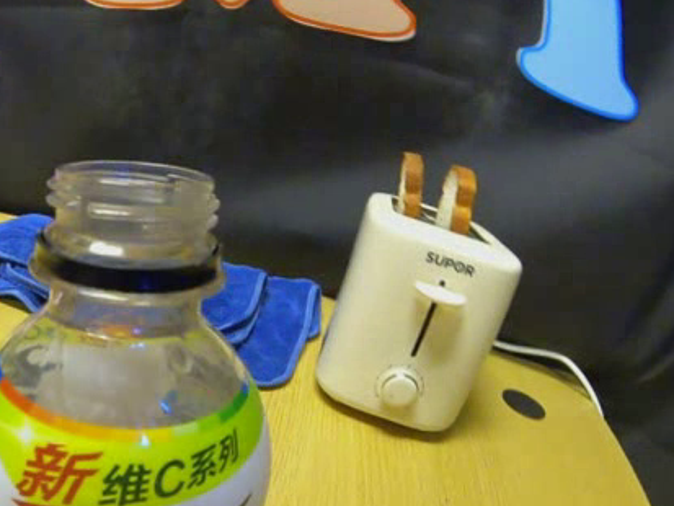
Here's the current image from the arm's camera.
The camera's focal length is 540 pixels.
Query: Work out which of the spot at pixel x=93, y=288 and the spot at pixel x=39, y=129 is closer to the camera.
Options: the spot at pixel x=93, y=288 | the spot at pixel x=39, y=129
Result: the spot at pixel x=93, y=288
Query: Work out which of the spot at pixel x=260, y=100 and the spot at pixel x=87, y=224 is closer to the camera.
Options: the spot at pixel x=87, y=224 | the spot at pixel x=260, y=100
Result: the spot at pixel x=87, y=224
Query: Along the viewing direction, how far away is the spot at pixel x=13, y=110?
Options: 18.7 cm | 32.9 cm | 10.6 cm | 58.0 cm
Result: 58.0 cm
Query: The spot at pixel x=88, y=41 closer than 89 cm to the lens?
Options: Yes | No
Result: Yes
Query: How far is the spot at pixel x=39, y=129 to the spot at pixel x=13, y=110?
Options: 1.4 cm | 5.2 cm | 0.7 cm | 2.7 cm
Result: 5.2 cm
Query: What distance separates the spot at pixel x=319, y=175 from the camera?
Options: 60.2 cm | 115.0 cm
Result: 60.2 cm
